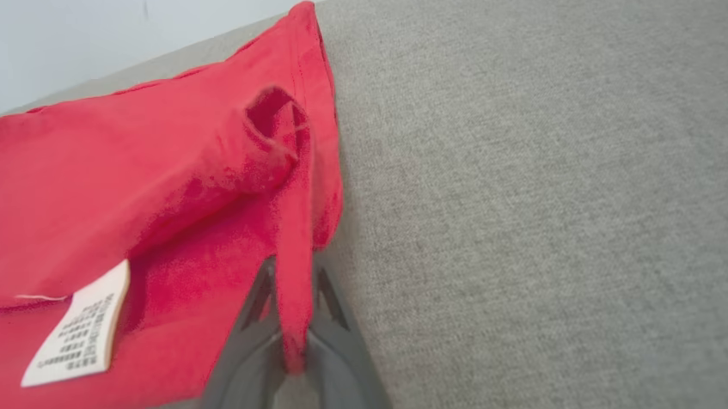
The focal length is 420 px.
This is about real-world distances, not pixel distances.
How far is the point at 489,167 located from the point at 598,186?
0.112ft

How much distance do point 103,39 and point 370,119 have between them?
0.453 metres

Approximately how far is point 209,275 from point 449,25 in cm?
18.7

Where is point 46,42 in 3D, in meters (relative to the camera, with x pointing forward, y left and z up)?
(0.472, 0.372, 0.194)

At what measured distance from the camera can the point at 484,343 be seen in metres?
0.114

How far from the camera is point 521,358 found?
4.32 inches

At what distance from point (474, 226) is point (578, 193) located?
0.034m

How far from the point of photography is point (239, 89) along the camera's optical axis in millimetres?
242

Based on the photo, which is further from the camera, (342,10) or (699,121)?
(342,10)

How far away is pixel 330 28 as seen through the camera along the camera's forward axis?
0.283m

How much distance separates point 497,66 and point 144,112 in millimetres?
189

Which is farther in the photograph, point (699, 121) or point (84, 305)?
point (699, 121)

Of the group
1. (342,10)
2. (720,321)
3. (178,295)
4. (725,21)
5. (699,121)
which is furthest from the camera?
(342,10)

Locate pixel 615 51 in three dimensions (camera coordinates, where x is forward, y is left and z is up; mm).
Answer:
(197, -106, 64)

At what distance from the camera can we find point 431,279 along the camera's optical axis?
0.129m

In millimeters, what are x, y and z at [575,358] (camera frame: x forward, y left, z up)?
(108, -53, -39)

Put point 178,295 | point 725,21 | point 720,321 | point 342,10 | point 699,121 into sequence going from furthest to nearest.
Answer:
1. point 342,10
2. point 725,21
3. point 699,121
4. point 178,295
5. point 720,321

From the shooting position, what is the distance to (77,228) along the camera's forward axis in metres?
0.170

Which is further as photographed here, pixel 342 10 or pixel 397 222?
pixel 342 10

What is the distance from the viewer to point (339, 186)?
15.8 centimetres

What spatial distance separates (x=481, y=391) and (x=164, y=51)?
1.754 ft

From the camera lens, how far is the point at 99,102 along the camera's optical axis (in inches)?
10.05

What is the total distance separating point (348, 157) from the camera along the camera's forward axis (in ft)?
0.575
